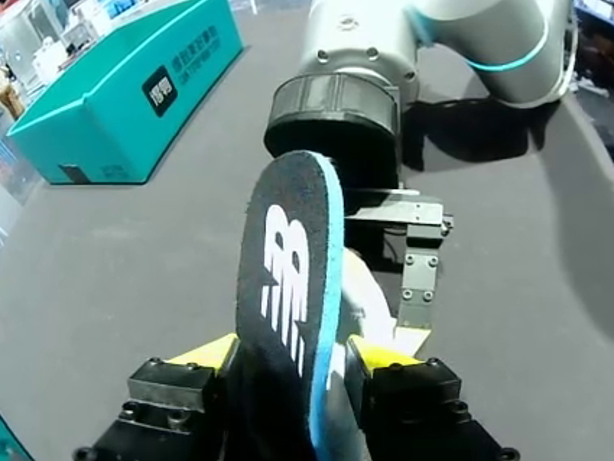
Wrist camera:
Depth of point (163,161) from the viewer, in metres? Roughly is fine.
0.37 m
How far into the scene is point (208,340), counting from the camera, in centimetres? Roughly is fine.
23 cm
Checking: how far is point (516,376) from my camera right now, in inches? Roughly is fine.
7 in
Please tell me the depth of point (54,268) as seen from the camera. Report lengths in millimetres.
307 mm
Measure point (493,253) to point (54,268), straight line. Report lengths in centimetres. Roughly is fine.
51 cm
